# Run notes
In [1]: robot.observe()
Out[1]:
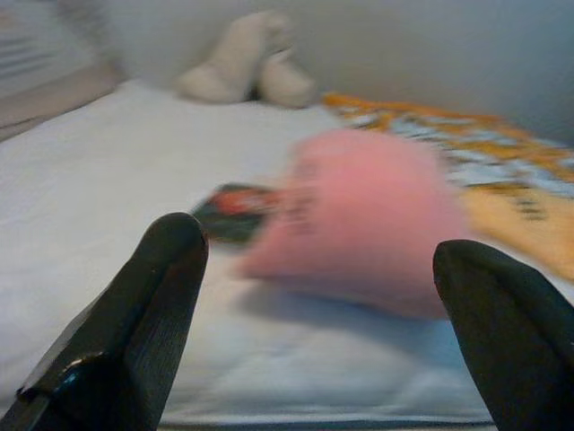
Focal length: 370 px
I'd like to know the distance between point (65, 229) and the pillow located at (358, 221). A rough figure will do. 37 cm.
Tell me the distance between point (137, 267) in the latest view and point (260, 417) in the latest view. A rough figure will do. 32 cm.
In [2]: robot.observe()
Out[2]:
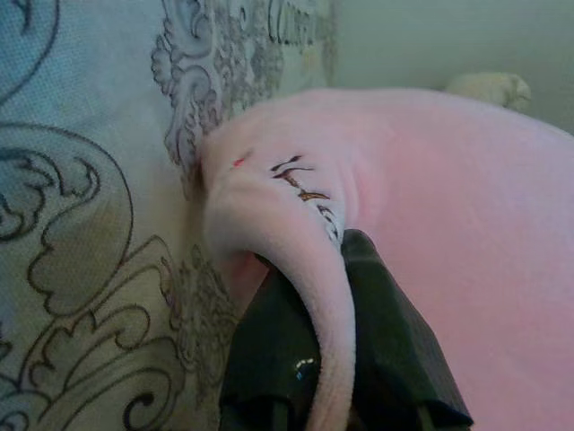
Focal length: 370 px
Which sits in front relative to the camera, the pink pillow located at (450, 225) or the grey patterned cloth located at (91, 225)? The pink pillow.
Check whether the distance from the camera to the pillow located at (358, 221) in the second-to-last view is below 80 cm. Yes.
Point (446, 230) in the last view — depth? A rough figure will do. 11 cm.
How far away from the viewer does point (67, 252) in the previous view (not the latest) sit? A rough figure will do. 42 cm.
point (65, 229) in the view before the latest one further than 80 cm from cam No.
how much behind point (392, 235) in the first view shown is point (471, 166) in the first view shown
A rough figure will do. 54 cm.
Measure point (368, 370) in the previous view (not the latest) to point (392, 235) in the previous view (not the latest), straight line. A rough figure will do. 14 cm.
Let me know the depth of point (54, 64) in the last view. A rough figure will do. 13 cm.
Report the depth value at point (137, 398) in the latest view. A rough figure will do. 18 cm.
